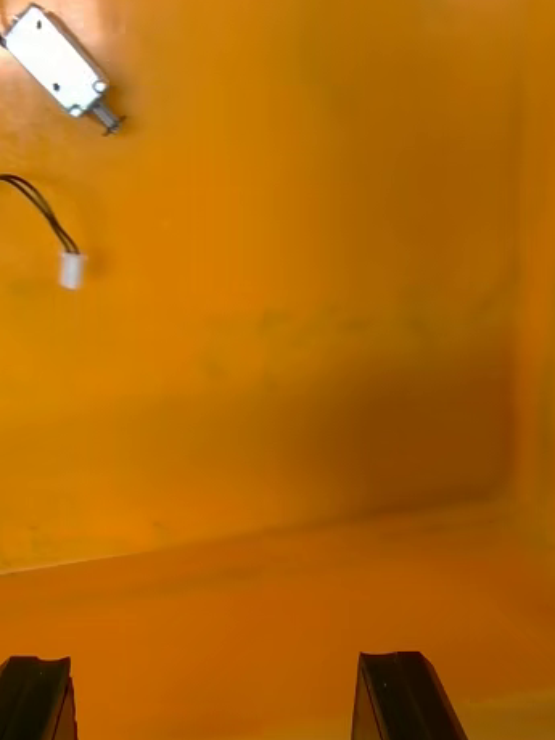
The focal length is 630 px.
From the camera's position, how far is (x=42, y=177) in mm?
146

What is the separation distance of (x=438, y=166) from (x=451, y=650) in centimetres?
11.8

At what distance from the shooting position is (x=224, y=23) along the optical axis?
139 millimetres

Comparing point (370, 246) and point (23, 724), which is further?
point (370, 246)

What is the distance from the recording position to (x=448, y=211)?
163 mm

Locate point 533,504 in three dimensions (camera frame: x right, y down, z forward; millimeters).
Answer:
(74, 39, 189)

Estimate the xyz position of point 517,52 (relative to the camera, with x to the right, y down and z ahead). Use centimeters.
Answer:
(5.4, -7.3, 14.9)

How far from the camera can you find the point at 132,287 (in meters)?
0.160

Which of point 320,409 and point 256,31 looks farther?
point 320,409

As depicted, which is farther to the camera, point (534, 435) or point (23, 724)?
point (534, 435)

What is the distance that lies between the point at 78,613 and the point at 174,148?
0.130 meters

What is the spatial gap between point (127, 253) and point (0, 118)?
0.042 metres

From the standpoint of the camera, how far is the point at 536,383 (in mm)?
177

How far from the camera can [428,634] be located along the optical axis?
0.529 feet

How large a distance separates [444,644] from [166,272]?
0.379 ft

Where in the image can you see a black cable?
(4, 177)

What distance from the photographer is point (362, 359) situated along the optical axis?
177 mm

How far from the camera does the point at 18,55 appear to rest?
12.5 cm
